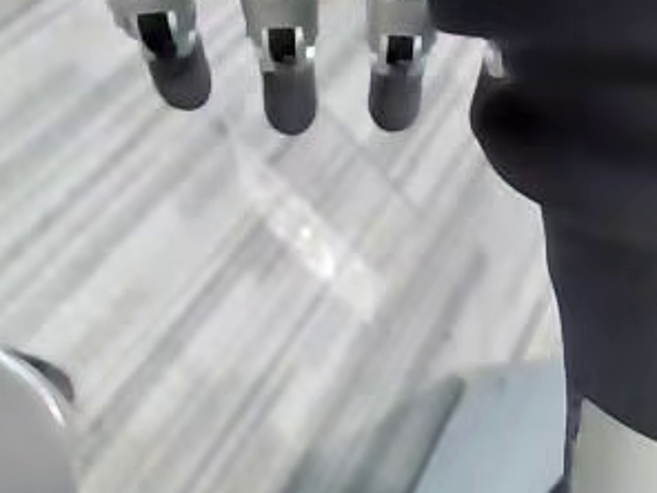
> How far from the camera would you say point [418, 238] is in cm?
85.3cm
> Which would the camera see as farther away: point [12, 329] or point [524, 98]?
point [12, 329]
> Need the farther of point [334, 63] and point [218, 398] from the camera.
point [334, 63]
